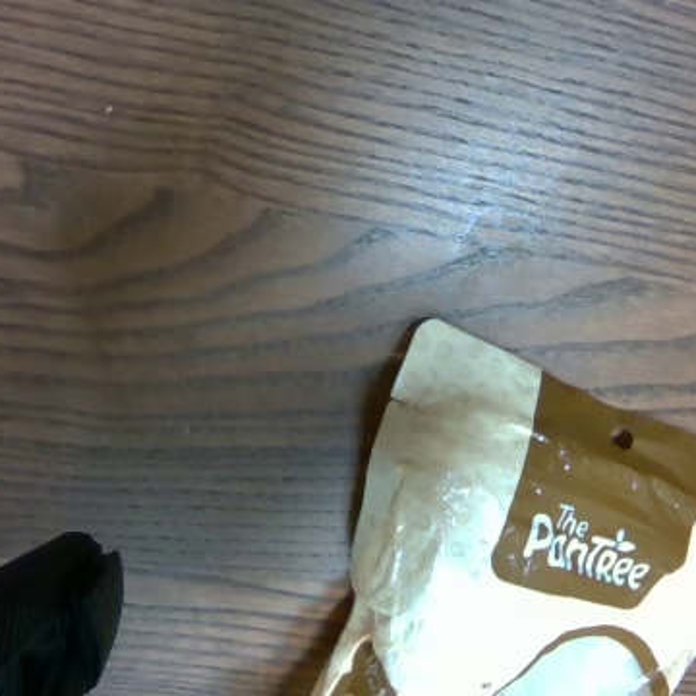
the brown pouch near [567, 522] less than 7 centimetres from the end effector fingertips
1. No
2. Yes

1

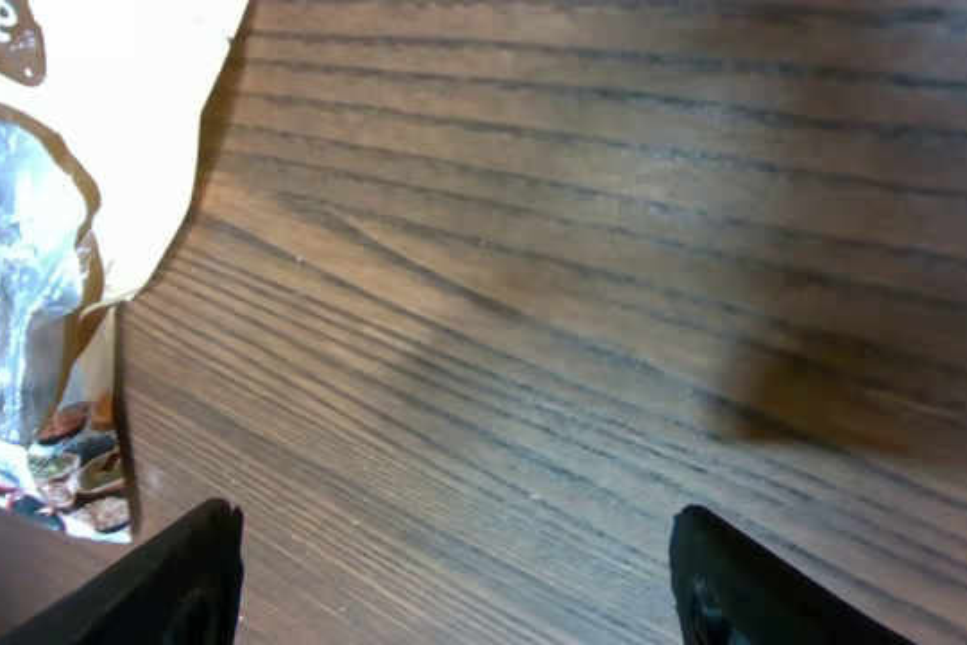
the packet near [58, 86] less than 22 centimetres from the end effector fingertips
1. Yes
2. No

1

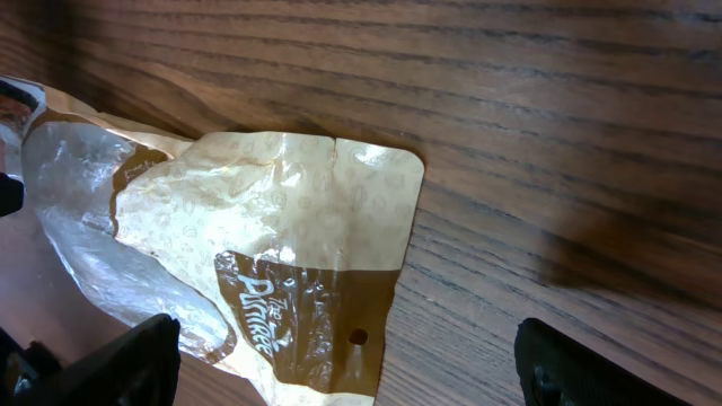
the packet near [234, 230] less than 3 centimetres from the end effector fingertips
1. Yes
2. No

2

